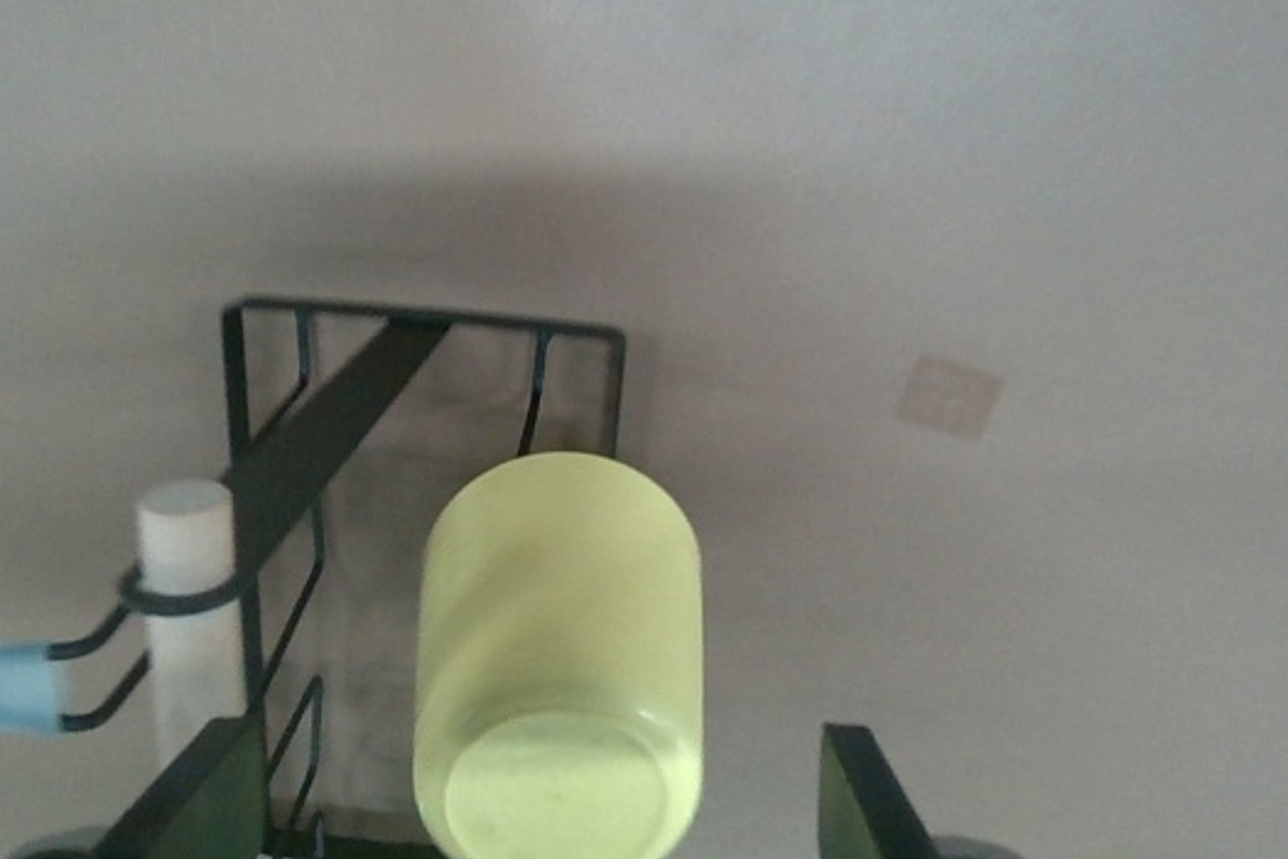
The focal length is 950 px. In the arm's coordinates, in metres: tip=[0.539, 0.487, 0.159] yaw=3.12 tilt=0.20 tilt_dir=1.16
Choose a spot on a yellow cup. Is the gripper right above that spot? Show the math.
Yellow cup: pixel (558, 654)
Spot straight below the gripper: (574, 617)
Offset right in the image ≈ -0.003 m
Offset up in the image ≈ -0.005 m
Image right, in the arm's axes = (cos(yaw), sin(yaw)) = (cos(3.12), sin(3.12)) = (-1.000, 0.022)
Image up, in the arm's axes = (-sin(yaw), cos(yaw)) = (-0.022, -1.000)
Move = offset right × image right + offset up × image up = -0.003 × (-1.000, 0.022) + (-0.005) × (-0.022, -1.000) = (0.003, 0.005) m
Goal = tip + move = (0.539, 0.487) + (0.003, 0.005) = (0.542, 0.492) m
Distance to move = √(0.003² + 0.005²) = 0.006 m
Lined up (within 0.02 m)? 0.006 < 0.02, so yes
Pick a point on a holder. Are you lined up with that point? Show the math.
Holder: pixel (425, 327)
Spot straight below the gripper: (574, 617)
Offset right in the image ≈ -0.058 m
Offset up in the image ≈ 0.039 m
Image right, in the arm's axes = (cos(yaw), sin(yaw)) = (cos(3.12), sin(3.12)) = (-1.000, 0.022)
Image up, in the arm's axes = (-sin(yaw), cos(yaw)) = (-0.022, -1.000)
Move = offset right × image right + offset up × image up = -0.058 × (-1.000, 0.022) + 0.039 × (-0.022, -1.000) = (0.057, -0.040) m
Goal = tip + move = (0.539, 0.487) + (0.057, -0.040) = (0.596, 0.447) m
Distance to move = √(0.057² + (-0.040)²) = 0.070 m
Lined up (within 0.02 m)? 0.070 ≥ 0.02, so no
